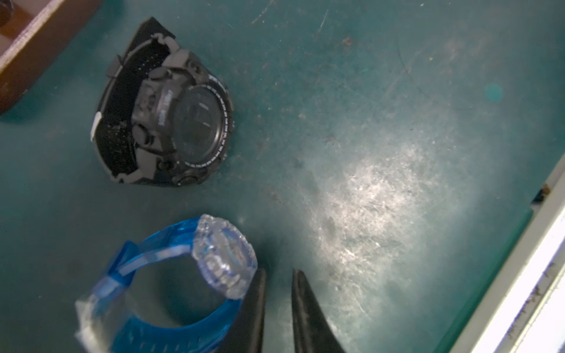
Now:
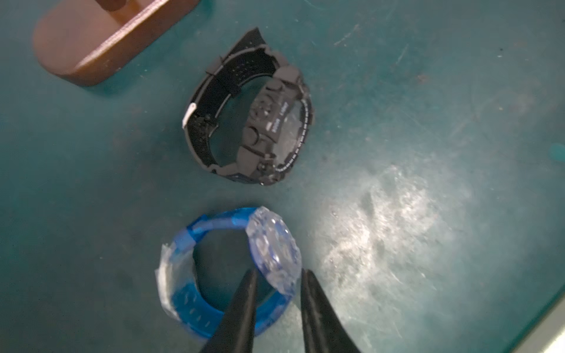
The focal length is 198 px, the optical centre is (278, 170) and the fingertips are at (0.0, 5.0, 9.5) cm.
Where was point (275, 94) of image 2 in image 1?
[159, 83]
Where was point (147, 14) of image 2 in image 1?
[38, 24]
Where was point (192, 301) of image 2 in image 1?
[140, 335]
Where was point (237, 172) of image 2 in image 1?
[141, 177]
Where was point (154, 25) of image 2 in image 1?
[51, 36]
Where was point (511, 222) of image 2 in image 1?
[457, 172]
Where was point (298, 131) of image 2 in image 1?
[219, 121]
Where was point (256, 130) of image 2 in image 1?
[144, 127]
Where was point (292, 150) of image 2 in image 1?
[216, 142]
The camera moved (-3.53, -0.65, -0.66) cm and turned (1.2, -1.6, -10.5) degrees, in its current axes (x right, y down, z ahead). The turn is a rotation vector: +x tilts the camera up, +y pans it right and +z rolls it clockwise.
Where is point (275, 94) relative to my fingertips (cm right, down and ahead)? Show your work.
Same point in image 1: (159, 83)
Lens distortion: small
Without the rotation = (159, 83) rotated by (-1.2, 1.6, 10.5) degrees = (184, 70)
Disparity in x = 184 - 275 = -91 px
Pixels from centre = 184 - 278 = -94 px
Depth = (focal length * move right - pixels from centre * move ahead) / disparity = (198 * (-3.53) - (-94) * (-0.66)) / (-91) = (-698.94 - 62.04) / (-91) = -760.98 / (-91) = 8.4 cm
Right of the camera ~ -0.1 cm
Down from the camera ~ -3.0 cm
Offset = (right, down, depth) - fingertips = (-0.1, -3.0, 8.4) - (0.0, 5.0, 9.5) = (-0.1, -8.0, -1.1) cm
Would closing now pinch that exact spot? no
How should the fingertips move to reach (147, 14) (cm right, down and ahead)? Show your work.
Same point in image 1: (38, 24)
Lens distortion: small
Without the rotation = (38, 24) rotated by (-1.2, 1.6, 10.5) degrees = (83, -4)
Disparity in x = 83 - 147 = -64 px
Pixels from centre = 83 - 278 = -195 px
Depth = (focal length * move right - pixels from centre * move ahead) / disparity = (198 * (-3.53) - (-195) * (-0.66)) / (-64) = (-698.94 - 128.7) / (-64) = -827.64 / (-64) = 12.9 cm
Right of the camera ~ -8.6 cm
Down from the camera ~ -9.6 cm
Offset = (right, down, depth) - fingertips = (-8.6, -9.6, 12.9) - (0.0, 5.0, 9.5) = (-8.6, -14.6, 3.4) cm
Would closing now pinch that exact spot? no
